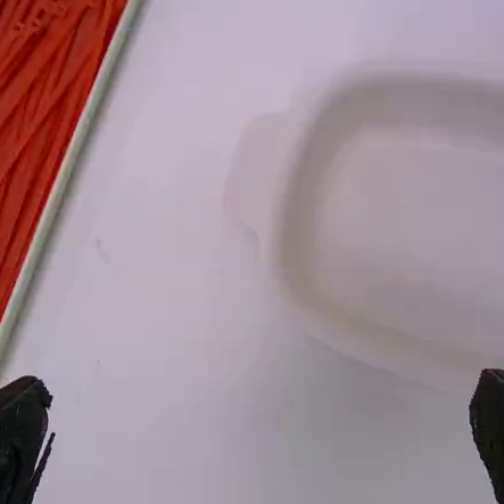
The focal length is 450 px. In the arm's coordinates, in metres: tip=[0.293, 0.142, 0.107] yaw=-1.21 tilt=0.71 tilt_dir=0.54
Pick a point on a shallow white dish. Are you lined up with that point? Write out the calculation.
Shallow white dish: at (439, 220)
Going straight down, the gripper lands at: (304, 368)
Gap right in the picture: about 0.073 m
Gap up in the picture: about 0.075 m
Picture right, in the arm's axes = (cos(yaw), sin(yaw)) = (cos(-1.21), sin(-1.21)) = (0.353, -0.936)
Picture up, in the arm's axes = (-sin(yaw), cos(yaw)) = (0.936, 0.353)
Move = gap right * picture right + gap up * picture up = 0.073 * (0.353, -0.936) + 0.075 * (0.936, 0.353) = (0.096, -0.042) m
Target = tip + move = (0.293, 0.142) + (0.096, -0.042) = (0.389, 0.100) m
Distance to move = sqrt(0.096^2 + (-0.042)^2) = 0.105 m
Lined up (within 0.02 m)? 0.105 >= 0.02, so no
